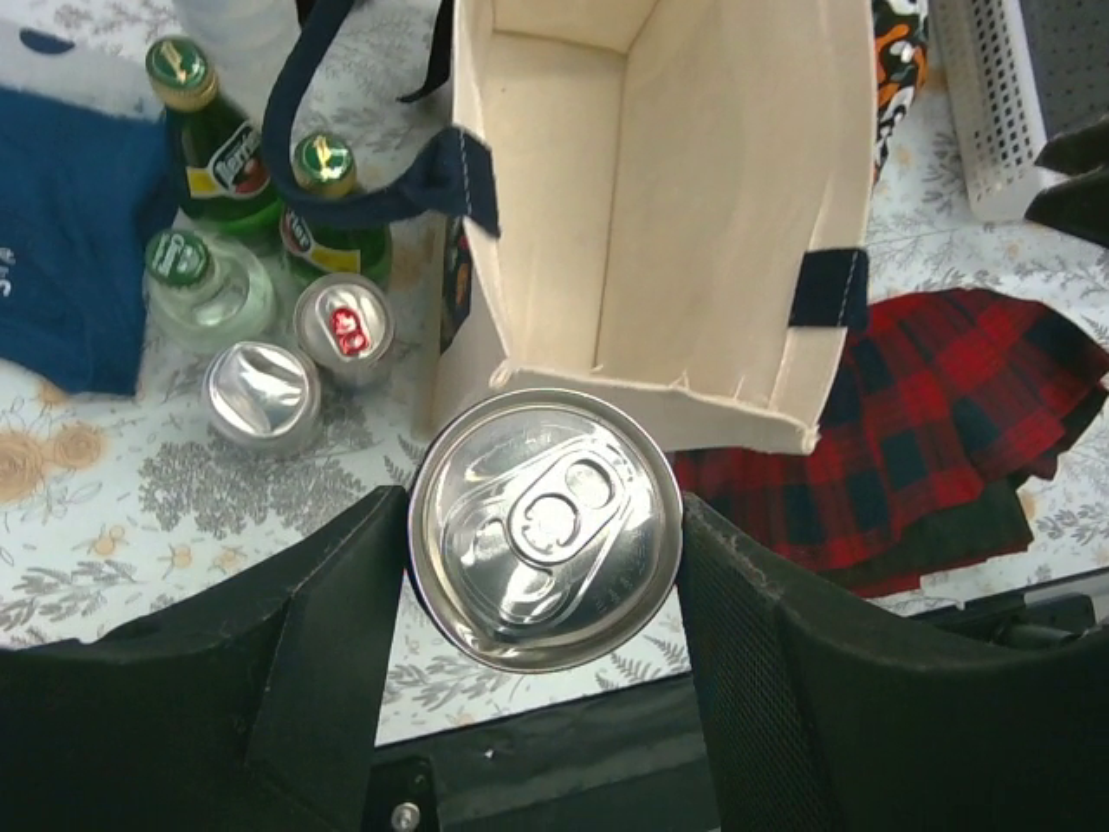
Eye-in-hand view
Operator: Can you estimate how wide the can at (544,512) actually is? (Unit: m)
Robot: I'd say 0.05 m.
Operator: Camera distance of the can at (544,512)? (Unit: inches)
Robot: Roughly 5 in.
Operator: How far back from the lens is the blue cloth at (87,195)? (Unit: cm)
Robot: 43 cm from the camera.
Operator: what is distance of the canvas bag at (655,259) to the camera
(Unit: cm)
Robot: Maybe 48 cm.
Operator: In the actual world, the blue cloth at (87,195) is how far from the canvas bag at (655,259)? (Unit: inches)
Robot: Around 15 in, point to point.
